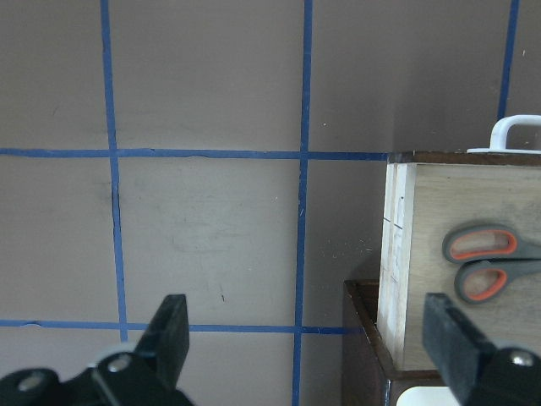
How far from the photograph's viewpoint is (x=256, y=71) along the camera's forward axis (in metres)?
0.47

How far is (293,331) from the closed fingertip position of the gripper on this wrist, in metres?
0.40

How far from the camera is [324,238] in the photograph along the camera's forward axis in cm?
50.9

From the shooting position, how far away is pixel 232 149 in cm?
49.0

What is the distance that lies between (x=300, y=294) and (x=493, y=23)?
0.41m

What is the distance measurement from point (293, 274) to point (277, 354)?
11.7 centimetres

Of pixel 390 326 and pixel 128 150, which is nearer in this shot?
pixel 390 326

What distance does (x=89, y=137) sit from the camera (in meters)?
0.49

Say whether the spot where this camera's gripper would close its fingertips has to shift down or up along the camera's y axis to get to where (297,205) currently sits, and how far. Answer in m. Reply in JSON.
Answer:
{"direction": "up", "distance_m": 0.034}

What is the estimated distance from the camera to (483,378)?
89mm

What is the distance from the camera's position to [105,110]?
19.00 inches

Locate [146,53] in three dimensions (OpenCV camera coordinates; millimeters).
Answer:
(-156, -177, 471)

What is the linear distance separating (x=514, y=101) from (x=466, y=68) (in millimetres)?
73

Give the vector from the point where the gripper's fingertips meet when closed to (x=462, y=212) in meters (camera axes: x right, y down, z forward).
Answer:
(0.153, -0.029, 0.190)

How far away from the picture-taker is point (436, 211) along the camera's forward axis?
1.135ft

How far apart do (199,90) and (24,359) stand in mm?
440

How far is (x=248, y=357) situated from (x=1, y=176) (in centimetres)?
39.6

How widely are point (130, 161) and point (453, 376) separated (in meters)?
0.46

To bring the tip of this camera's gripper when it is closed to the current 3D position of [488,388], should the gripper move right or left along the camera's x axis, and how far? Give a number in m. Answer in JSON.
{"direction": "right", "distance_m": 0.032}

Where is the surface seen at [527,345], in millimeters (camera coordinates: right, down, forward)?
(253, 145, 397)

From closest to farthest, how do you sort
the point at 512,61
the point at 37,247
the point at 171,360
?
the point at 171,360, the point at 512,61, the point at 37,247

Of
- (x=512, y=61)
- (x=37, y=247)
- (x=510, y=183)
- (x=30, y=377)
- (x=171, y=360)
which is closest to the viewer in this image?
(x=30, y=377)

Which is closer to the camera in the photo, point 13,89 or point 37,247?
point 13,89

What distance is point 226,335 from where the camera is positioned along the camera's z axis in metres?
0.53

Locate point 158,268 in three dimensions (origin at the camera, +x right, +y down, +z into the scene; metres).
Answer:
(-0.155, 0.087, 0.517)

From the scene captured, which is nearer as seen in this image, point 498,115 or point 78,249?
point 498,115

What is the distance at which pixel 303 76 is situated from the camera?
1.556 ft
